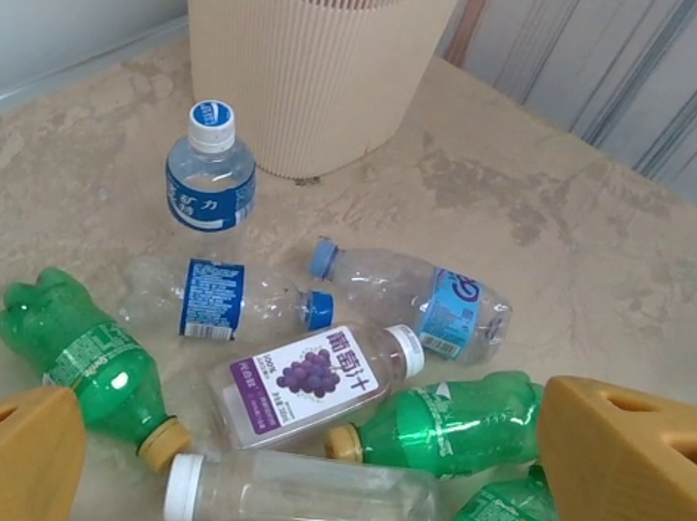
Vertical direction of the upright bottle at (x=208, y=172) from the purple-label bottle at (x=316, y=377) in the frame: up
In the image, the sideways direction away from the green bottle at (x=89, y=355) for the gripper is right.
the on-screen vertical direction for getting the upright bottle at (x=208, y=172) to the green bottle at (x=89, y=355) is down
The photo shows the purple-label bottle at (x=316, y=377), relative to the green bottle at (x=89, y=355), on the right.
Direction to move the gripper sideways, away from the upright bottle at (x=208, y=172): right.
